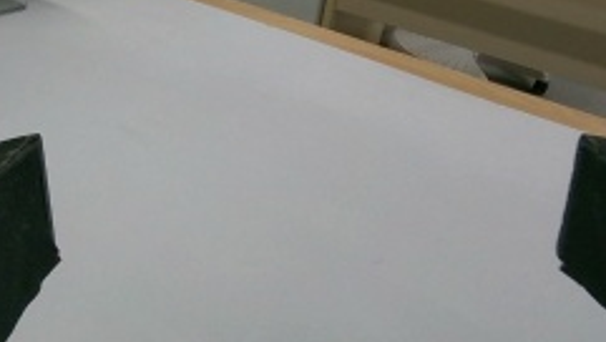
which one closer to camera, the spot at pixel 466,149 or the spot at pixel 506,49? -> the spot at pixel 466,149
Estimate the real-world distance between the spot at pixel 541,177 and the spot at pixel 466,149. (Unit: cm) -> 4.5 centimetres
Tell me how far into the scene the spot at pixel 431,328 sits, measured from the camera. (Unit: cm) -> 22.5 centimetres
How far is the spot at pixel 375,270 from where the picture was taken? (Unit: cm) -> 24.7 centimetres
